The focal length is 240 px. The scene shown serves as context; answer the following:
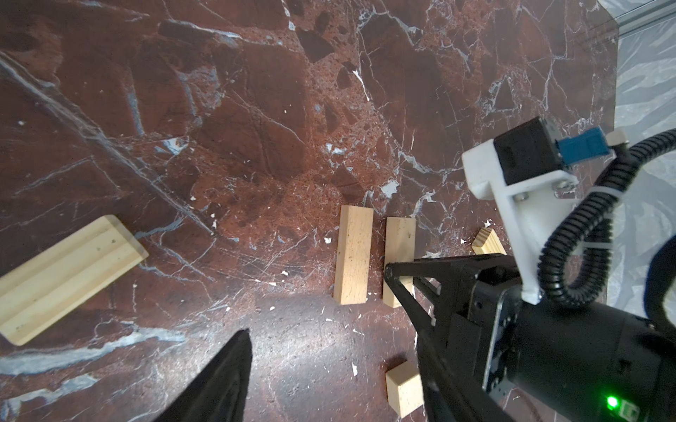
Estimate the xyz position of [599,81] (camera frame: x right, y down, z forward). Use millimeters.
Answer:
(493, -227, 445)

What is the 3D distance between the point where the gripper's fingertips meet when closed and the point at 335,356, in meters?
0.129

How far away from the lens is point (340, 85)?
204 mm

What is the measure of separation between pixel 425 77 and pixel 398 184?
111 millimetres

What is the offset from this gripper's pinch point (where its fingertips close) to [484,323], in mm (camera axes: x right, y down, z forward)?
(74, 2, 24)

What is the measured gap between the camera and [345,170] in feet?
0.679

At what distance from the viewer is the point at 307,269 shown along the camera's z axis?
0.192 m

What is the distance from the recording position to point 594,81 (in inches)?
17.14

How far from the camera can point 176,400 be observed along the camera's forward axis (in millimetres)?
63

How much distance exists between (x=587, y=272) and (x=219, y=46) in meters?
0.251

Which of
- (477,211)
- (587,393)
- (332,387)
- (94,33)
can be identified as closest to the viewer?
(587,393)

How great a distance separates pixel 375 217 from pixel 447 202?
9.9 cm

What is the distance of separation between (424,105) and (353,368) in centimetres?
24.9

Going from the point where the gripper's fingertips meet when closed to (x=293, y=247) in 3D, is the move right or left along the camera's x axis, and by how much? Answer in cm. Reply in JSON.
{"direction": "left", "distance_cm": 3.3}

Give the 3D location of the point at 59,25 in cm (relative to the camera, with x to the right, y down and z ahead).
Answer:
(-15.0, -9.3, 12.8)

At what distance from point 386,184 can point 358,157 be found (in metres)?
0.038

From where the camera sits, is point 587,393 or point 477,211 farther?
point 477,211

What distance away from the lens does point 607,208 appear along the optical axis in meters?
0.108

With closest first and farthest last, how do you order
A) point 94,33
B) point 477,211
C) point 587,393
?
point 587,393, point 94,33, point 477,211

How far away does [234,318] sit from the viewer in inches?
6.64

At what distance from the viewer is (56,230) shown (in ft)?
0.426

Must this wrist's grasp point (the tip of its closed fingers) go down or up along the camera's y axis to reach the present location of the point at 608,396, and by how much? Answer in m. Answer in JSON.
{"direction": "down", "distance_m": 0.021}

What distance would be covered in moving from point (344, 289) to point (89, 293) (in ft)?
0.503

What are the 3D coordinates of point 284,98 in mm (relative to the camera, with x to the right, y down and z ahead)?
(-40, -80, 183)

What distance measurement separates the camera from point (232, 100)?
0.167 m

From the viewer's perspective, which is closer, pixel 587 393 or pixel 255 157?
pixel 587 393
